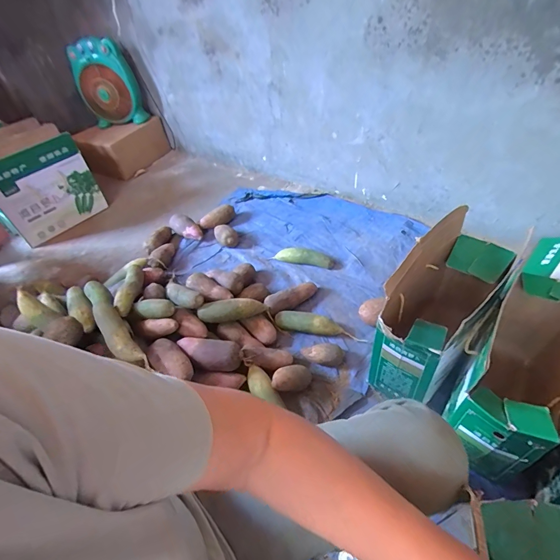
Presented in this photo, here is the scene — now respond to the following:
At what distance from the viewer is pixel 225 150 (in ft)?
5.207

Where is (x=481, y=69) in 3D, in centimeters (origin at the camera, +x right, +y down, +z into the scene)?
(52.0, -54.2, 87.9)

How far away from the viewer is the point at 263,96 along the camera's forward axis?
129.6 centimetres

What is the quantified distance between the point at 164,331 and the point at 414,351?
23.79 inches

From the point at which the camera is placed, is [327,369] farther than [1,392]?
Yes

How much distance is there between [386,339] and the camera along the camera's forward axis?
707 mm

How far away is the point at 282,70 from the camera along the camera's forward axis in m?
1.190

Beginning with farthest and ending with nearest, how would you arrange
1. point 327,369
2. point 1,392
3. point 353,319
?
point 353,319 → point 327,369 → point 1,392

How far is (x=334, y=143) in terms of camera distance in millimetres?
1280

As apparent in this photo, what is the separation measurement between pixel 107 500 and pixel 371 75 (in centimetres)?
119.6

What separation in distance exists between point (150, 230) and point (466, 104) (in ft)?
3.736

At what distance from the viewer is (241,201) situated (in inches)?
56.97

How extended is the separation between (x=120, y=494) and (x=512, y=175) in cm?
120.3

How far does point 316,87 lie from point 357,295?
72.3 centimetres

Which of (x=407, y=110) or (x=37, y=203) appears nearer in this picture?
(x=407, y=110)

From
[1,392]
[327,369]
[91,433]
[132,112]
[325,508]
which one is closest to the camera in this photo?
[1,392]

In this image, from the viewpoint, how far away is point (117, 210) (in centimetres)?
148.3

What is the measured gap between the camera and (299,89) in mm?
1204

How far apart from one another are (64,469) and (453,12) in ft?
3.755

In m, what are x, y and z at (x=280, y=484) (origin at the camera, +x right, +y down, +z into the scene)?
(0.001, 0.165, 0.275)

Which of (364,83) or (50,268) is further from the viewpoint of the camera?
(50,268)

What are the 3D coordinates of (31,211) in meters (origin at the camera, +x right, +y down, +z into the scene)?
(-0.873, -0.241, 1.200)

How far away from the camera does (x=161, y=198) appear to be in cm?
157.5
